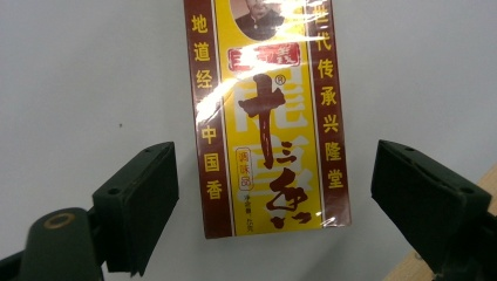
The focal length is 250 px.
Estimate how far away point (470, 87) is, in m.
0.122
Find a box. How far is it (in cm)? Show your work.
Pixel: (263, 49)
Endpoints: (195, 119), (340, 106)
Apparent span = sqrt((340 - 195)^2 + (119 - 106)^2) = 146 px
Real span ≈ 5.6 cm
Distance from the camera = focal length * real span / apparent span = 250 * 5.6 / 146 = 9.6 cm
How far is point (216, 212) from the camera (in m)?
0.098
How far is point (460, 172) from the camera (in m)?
0.122
